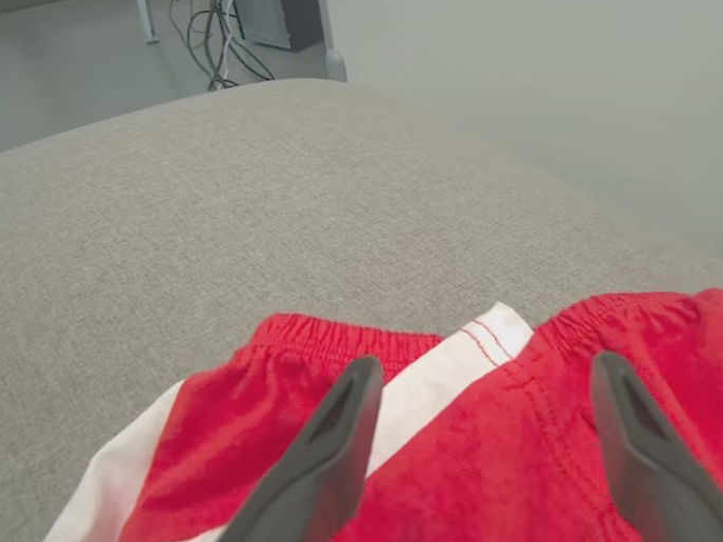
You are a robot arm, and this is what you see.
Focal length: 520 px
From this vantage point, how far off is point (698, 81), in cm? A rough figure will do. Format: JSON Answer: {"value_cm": 45}
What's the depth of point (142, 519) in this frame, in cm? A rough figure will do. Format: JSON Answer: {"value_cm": 16}
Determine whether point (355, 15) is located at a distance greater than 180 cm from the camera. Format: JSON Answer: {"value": false}
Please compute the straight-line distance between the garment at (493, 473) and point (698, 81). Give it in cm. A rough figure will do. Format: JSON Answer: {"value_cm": 49}
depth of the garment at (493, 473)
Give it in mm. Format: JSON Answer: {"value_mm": 132}
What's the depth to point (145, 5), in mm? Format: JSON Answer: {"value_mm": 1641}
